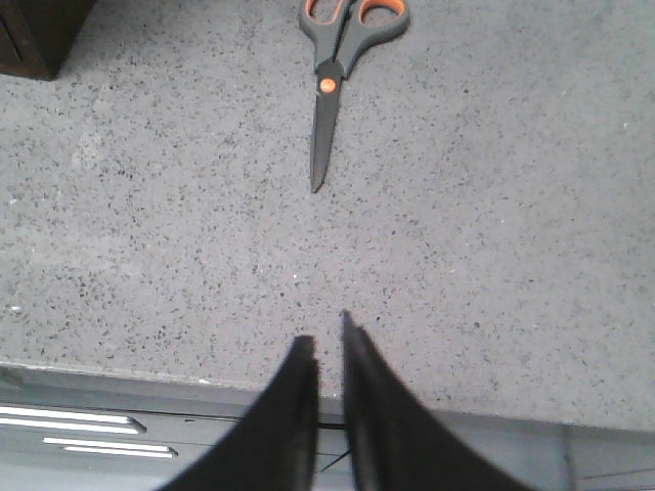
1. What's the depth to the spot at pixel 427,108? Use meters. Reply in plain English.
From the lens, the spot at pixel 427,108 is about 0.340 m away.
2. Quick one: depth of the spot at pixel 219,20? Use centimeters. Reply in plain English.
The spot at pixel 219,20 has a depth from the camera of 35.7 cm.
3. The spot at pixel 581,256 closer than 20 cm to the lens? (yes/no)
No
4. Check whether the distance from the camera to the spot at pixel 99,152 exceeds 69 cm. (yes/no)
No
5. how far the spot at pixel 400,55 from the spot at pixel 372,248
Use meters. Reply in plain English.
The direct distance between the spot at pixel 400,55 and the spot at pixel 372,248 works out to 0.159 m.
